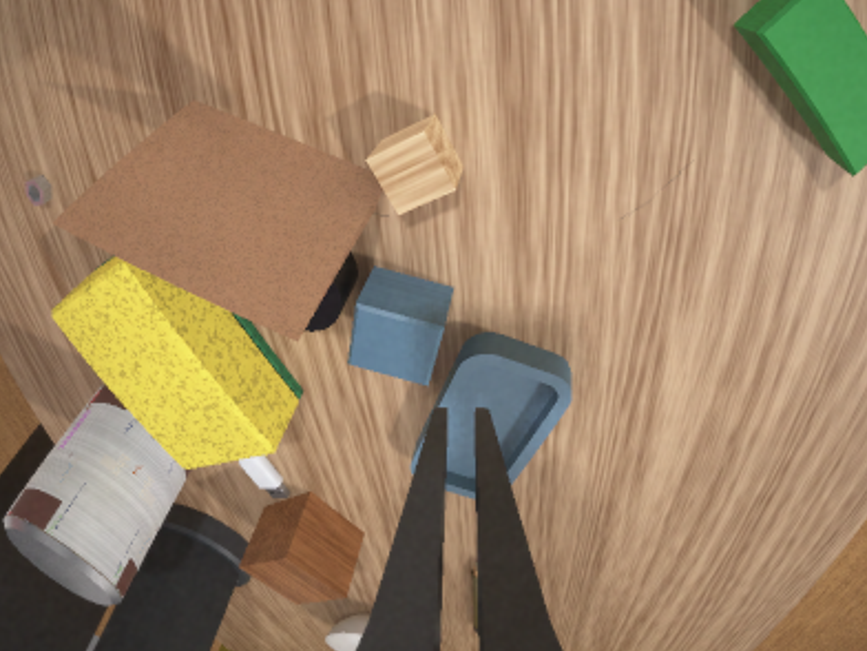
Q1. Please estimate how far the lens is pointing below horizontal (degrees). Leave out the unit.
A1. 52

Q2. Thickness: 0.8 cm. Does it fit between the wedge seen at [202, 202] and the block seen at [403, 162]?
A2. No.

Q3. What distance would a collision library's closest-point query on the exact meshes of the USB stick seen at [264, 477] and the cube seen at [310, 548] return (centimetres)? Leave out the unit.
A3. 0.6

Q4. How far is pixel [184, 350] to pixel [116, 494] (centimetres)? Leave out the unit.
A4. 10.3

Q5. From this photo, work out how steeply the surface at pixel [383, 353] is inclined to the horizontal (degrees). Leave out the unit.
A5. 0

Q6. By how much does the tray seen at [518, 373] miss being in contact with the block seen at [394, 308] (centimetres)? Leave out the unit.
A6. 0.9

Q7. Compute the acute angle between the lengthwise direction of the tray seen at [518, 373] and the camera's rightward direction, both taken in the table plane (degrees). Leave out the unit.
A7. 72

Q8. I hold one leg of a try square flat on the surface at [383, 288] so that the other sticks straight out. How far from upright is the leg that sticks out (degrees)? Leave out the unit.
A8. 90

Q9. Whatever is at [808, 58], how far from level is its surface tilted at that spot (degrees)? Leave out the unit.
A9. 0

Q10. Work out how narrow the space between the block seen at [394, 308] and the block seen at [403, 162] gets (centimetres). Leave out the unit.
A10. 3.4

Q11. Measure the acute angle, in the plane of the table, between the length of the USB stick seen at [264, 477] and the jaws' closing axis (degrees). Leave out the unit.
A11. 70

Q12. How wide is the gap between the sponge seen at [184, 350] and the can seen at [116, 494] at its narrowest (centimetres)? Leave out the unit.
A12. 2.3

